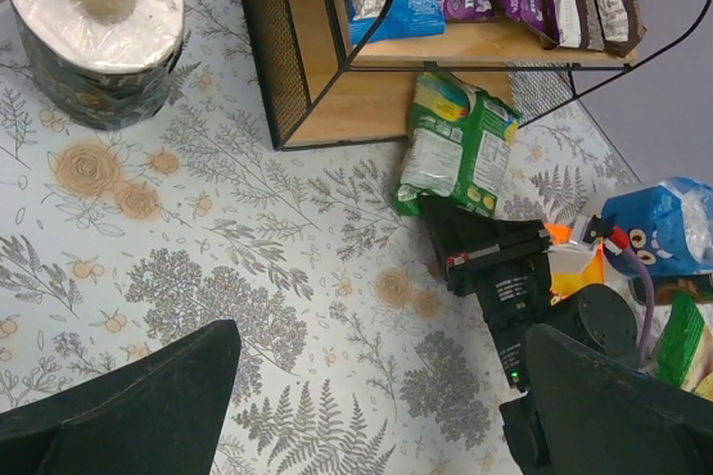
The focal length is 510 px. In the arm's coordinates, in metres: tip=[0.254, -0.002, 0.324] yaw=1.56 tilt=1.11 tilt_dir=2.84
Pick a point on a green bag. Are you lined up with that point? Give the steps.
Green bag: pixel (463, 129)
Where the gripper would land if it went straight down: (197, 343)
Offset right in the picture ≈ 0.234 m
Offset up in the picture ≈ 0.219 m
Picture right, in the arm's axes = (cos(yaw), sin(yaw)) = (cos(1.56), sin(1.56)) = (0.011, 1.000)
Picture up, in the arm's axes = (-sin(yaw), cos(yaw)) = (-1.000, 0.011)
Move = offset right * picture right + offset up * picture up = 0.234 * (0.011, 1.000) + 0.219 * (-1.000, 0.011) = (-0.216, 0.236) m
New position = tip + move = (0.254, -0.002) + (-0.216, 0.236) = (0.038, 0.234) m
Length of the move = sqrt((-0.216)^2 + 0.236^2) = 0.320 m
Lined up (within 0.02 m)? 0.320 >= 0.02, so no
